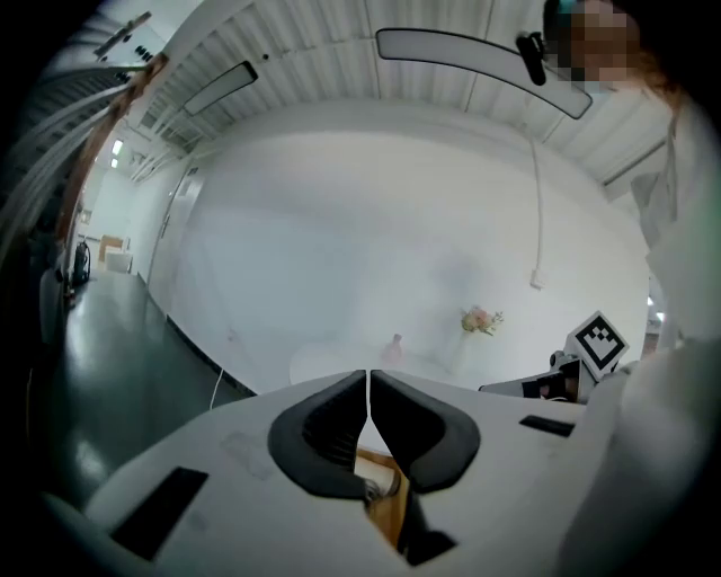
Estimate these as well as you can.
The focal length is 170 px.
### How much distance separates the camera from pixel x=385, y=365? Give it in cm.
58.2 centimeters.

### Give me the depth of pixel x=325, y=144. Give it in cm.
103.6 centimeters.

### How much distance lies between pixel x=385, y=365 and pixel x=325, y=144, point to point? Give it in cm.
146.5 centimeters.

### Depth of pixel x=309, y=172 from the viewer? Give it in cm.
102.6 centimeters.

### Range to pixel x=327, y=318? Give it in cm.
90.0 centimeters.

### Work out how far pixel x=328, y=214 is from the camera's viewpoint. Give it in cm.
95.9 centimeters.

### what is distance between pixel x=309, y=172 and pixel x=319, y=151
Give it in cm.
20.8 centimeters.

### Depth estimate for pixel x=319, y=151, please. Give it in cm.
103.6 centimeters.

